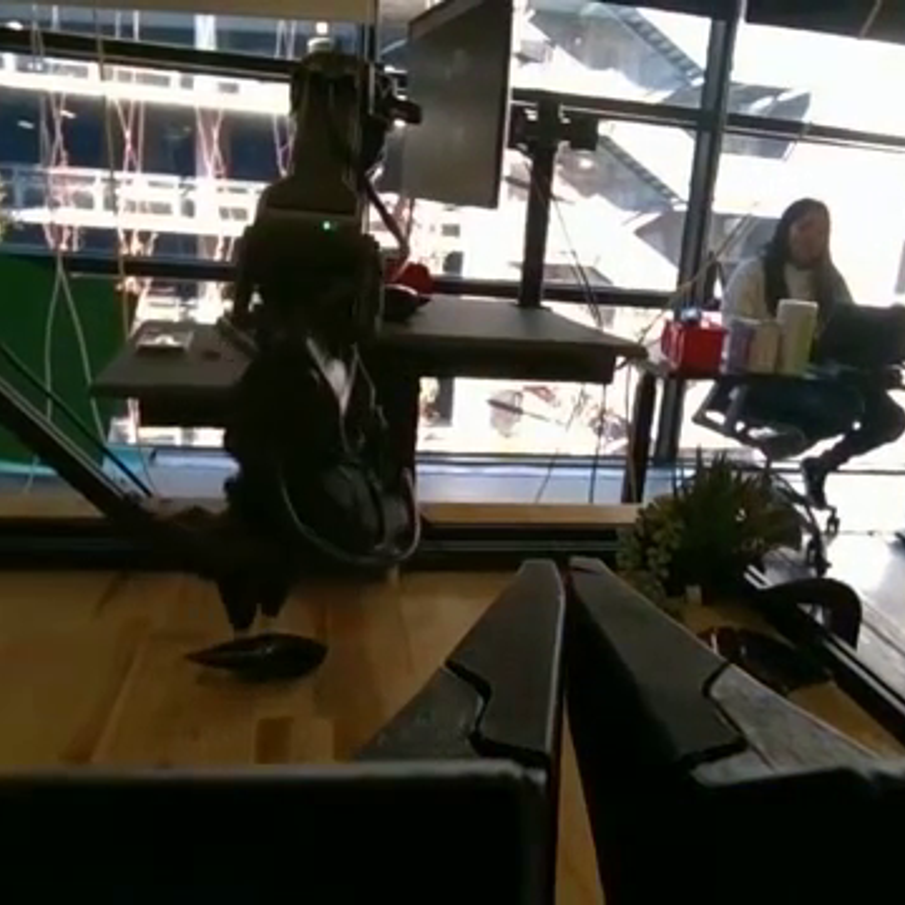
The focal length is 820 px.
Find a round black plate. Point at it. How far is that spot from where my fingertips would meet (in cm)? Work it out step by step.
Where the fingertips would meet: pixel (568, 592), depth: about 10.9 cm
Round black plate: pixel (260, 657), depth: about 55.2 cm
Forward = object depth - fingertip depth = 55.2 - 10.9 = 44.3 cm
Right of the fingertips: about -16.7 cm
Down from the fingertips: about 12.0 cm
Straight-line distance = sqrt(forward^2 + right^2 + down^2) = sqrt(44.3^2 + (-16.7)^2 + 12.0^2) = 48.8 cm
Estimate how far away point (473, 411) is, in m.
3.446
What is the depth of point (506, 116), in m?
1.113
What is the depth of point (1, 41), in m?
2.966
